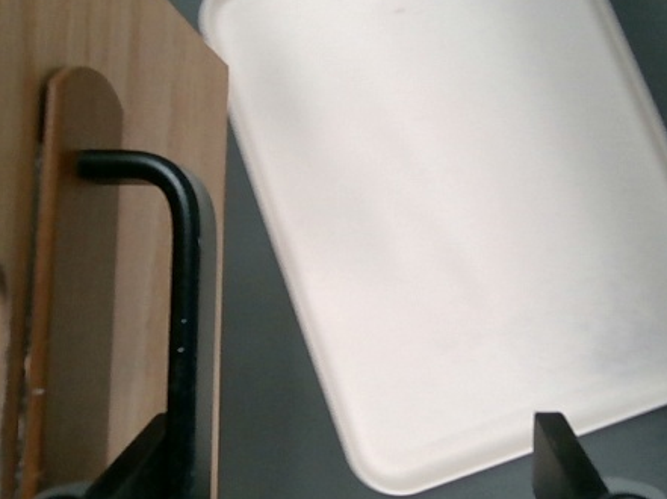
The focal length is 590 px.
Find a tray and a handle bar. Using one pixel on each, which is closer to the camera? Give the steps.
Tray: pixel (475, 207), depth ≈ 39.6 cm
Handle bar: pixel (182, 360), depth ≈ 12.9 cm
Comparison: 12.9 < 39.6
Closer to the camera: handle bar
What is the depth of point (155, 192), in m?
0.187
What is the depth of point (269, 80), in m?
0.417
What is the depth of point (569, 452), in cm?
11.6
